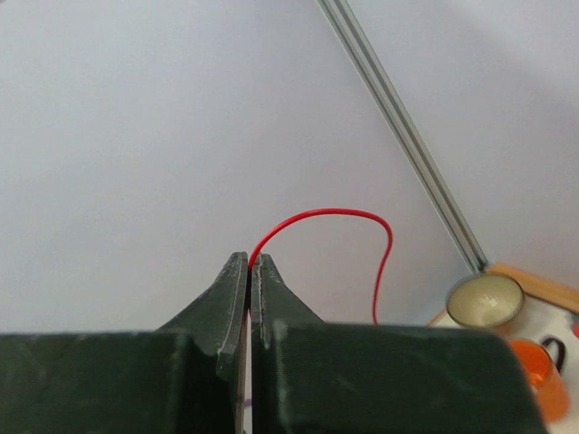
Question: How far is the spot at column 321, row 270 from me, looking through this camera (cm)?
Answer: Roughly 81.4 cm.

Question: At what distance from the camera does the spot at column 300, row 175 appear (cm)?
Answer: That's 75.7 cm.

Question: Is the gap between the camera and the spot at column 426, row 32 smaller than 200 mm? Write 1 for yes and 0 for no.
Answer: 0

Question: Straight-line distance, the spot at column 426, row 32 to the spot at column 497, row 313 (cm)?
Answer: About 49.2 cm apart.

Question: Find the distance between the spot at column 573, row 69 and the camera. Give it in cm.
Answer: About 46.6 cm.

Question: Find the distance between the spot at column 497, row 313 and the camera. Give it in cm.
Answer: It's about 72.7 cm away.

